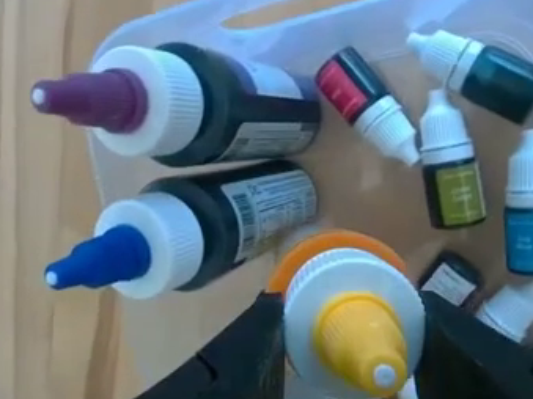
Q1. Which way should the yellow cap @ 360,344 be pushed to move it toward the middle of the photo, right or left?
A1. left

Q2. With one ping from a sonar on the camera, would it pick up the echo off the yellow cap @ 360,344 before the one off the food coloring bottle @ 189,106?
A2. yes

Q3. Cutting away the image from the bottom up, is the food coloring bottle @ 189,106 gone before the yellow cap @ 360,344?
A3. no

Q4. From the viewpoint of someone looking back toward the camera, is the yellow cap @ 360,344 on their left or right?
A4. left

